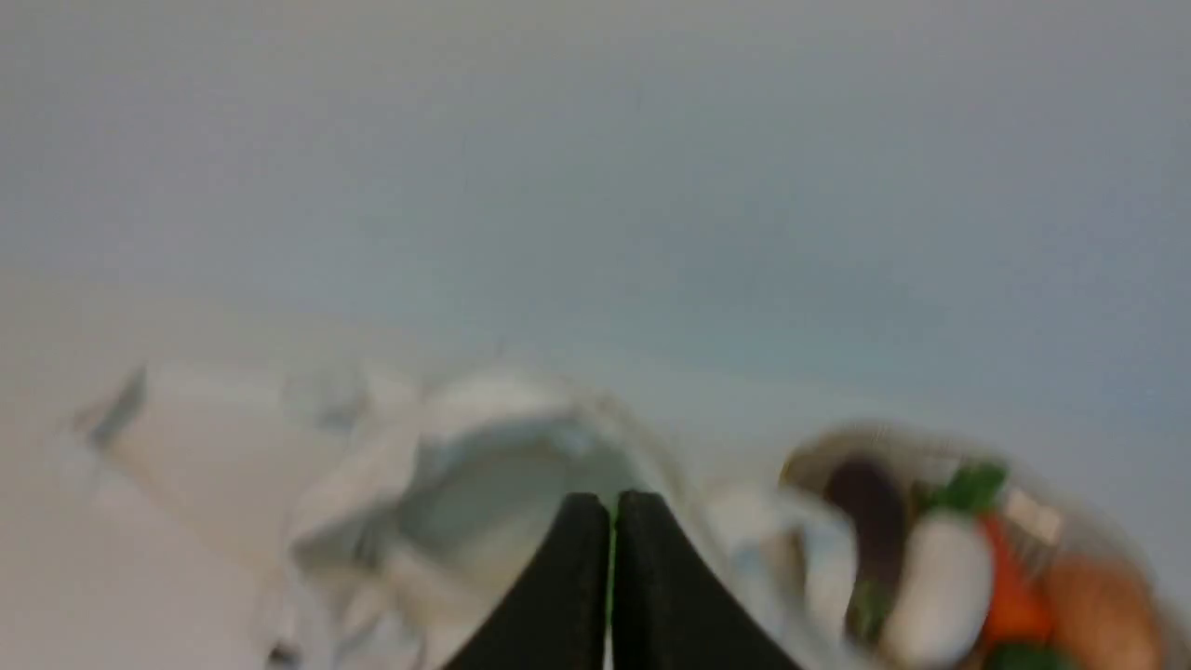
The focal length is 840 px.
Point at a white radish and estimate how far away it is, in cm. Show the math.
Pixel: (944, 594)
Opposite edges: (900, 582), (988, 606)
Size in the image = √((988 − 900)² + (606 − 582)²) = 91 px
Physical size ≈ 4.8 cm
Depth = focal length × physical size ÷ size in the image = 840 × 4.8 ÷ 91 = 44.3 cm
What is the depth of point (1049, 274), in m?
0.622
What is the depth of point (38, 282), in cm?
54.6
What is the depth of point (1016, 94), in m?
0.529
